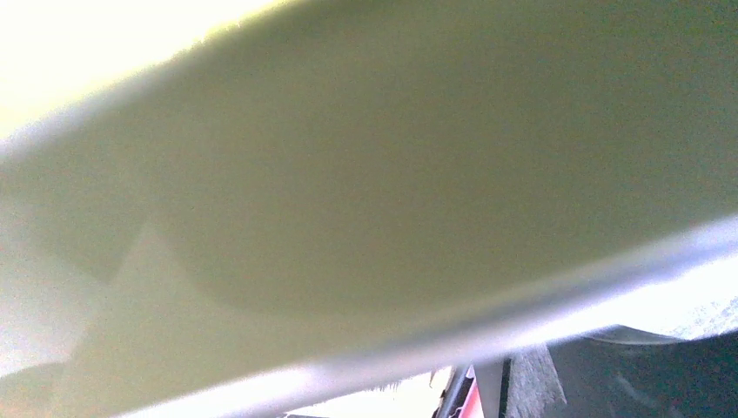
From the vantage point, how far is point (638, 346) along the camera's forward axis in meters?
0.05

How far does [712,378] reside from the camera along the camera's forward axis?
44mm

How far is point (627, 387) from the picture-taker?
0.182 ft

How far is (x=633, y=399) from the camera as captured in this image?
0.06 m

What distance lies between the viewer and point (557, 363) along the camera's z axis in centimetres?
7.2

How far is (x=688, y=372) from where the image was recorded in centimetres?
4.7

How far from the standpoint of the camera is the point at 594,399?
6.3cm
